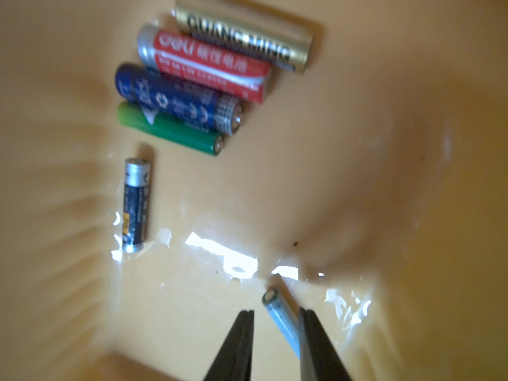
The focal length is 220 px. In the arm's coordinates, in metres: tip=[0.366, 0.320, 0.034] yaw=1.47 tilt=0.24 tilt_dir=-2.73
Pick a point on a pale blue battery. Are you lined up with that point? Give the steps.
Pale blue battery: at (280, 314)
Spot straight below the gripper: (276, 297)
Gap right in the image ≈ 0.002 m
Gap up in the image ≈ -0.009 m
Image right, in the arm's axes = (cos(yaw), sin(yaw)) = (cos(1.47), sin(1.47)) = (0.101, 0.995)
Image up, in the arm's axes = (-sin(yaw), cos(yaw)) = (-0.995, 0.101)
Move = gap right × image right + gap up × image up = 0.002 × (0.101, 0.995) + (-0.009) × (-0.995, 0.101) = (0.009, 0.001) m
New position = tip + move = (0.366, 0.320) + (0.009, 0.001) = (0.375, 0.321) m
Length of the move = √(0.009² + 0.001²) = 0.009 m
Lined up (within 0.02 m)? 0.009 < 0.02, so yes
